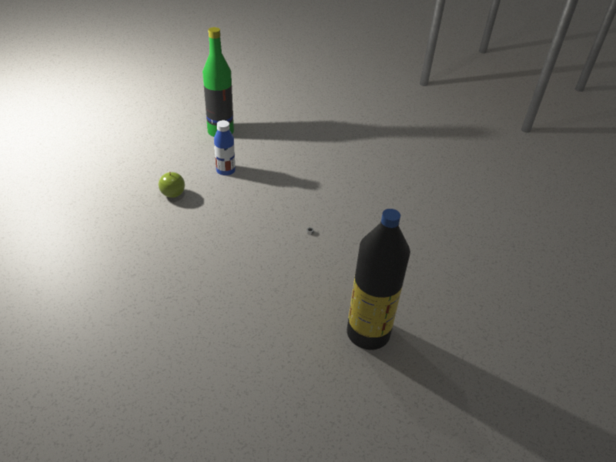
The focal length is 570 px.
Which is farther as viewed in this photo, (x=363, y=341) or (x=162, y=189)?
(x=162, y=189)

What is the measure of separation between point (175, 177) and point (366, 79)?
839 millimetres

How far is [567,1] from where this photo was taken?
57.59 inches

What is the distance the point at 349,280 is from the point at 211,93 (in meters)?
0.659

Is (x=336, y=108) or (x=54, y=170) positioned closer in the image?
(x=54, y=170)

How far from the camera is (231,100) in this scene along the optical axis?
5.142 ft

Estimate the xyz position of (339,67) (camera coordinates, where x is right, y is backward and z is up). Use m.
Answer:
(0.111, -1.976, 0.570)

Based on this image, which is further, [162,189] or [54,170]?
[54,170]

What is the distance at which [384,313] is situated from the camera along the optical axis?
1.033 m

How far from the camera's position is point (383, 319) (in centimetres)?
104.6

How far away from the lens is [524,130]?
1717 millimetres

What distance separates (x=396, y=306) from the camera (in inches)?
41.15

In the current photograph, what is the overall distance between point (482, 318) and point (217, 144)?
2.479 ft

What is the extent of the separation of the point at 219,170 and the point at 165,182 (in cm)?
16.3

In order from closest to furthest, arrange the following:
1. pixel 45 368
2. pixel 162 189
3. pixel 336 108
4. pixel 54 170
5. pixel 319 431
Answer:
pixel 319 431, pixel 45 368, pixel 162 189, pixel 54 170, pixel 336 108

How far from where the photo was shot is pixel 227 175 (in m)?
1.491

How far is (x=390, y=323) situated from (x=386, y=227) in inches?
8.92

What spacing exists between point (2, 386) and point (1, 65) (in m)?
1.281

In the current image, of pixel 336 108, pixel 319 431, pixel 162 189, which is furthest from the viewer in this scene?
pixel 336 108

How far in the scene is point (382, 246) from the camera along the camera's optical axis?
94.1 cm

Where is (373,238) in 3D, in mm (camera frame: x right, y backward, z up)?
(109, -951, -12)

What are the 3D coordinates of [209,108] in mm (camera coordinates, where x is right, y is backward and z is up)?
(-270, -1563, 336)

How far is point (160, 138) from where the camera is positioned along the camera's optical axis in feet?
5.261
